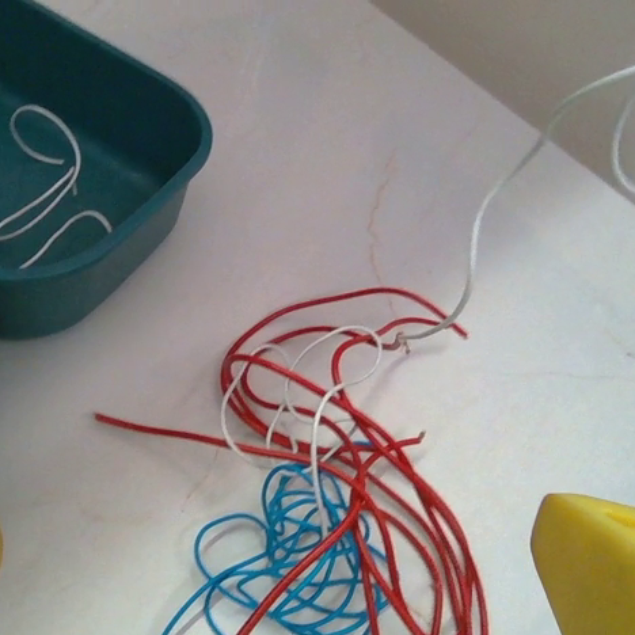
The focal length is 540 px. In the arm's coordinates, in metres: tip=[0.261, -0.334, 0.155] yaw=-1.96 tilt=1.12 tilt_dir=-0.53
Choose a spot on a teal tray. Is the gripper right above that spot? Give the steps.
Teal tray: at (79, 292)
Where the gripper would land: (165, 631)
Error right in the picture: about -0.054 m
Error up in the picture: about 0.119 m
Picture right, in the arm's axes = (cos(yaw), sin(yaw)) = (cos(-1.96), sin(-1.96)) = (-0.379, -0.925)
Picture up, in the arm's axes = (-sin(yaw), cos(yaw)) = (0.925, -0.379)
Move = error right * picture right + error up * picture up = -0.054 * (-0.379, -0.925) + 0.119 * (0.925, -0.379) = (0.131, 0.005) m
Target = tip + move = (0.261, -0.334) + (0.131, 0.005) = (0.392, -0.329) m
Distance to move = sqrt(0.131^2 + 0.005^2) = 0.131 m
Lined up (within 0.02 m)? 0.131 >= 0.02, so no
